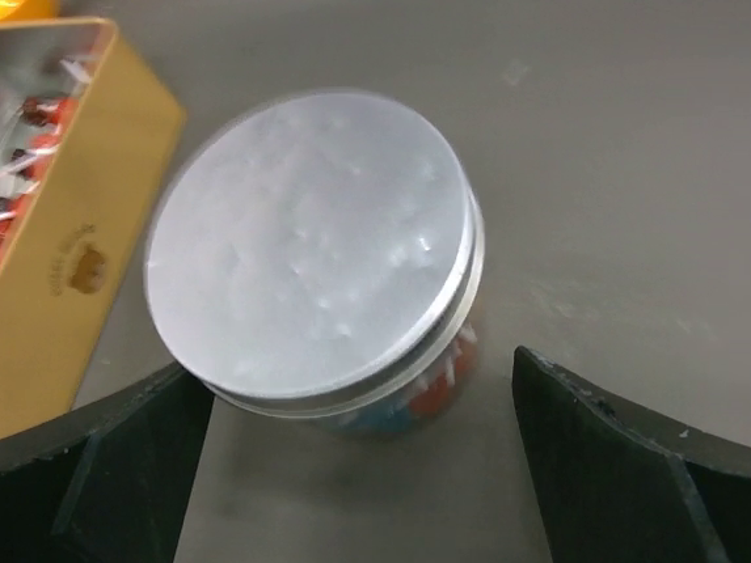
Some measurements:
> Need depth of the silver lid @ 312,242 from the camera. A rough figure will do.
10 cm
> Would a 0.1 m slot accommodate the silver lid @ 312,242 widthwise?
Yep
